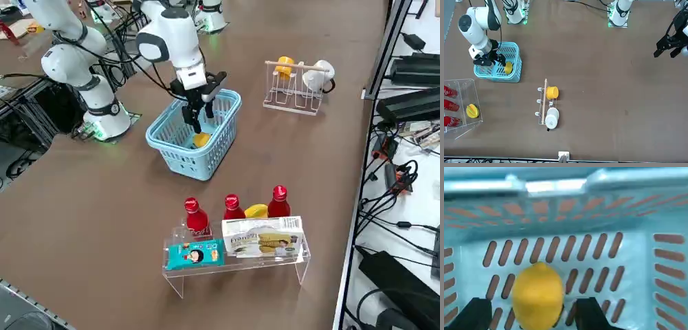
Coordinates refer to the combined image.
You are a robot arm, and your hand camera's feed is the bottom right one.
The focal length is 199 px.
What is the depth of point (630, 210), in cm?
20.3
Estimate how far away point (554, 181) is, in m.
0.107
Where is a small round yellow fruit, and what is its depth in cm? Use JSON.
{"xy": [538, 299], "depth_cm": 22.2}
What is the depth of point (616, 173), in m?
0.097
